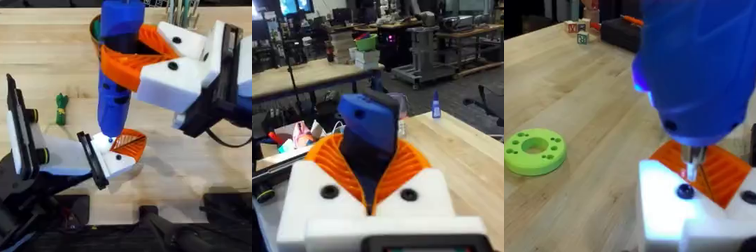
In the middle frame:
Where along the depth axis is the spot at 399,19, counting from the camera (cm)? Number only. 456.6
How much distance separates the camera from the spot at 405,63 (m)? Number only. 4.895
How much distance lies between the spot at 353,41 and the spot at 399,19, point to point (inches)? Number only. 93.5
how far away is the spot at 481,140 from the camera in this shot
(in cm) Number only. 87.9
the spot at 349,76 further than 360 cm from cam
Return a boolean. false
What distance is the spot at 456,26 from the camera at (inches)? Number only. 160.3
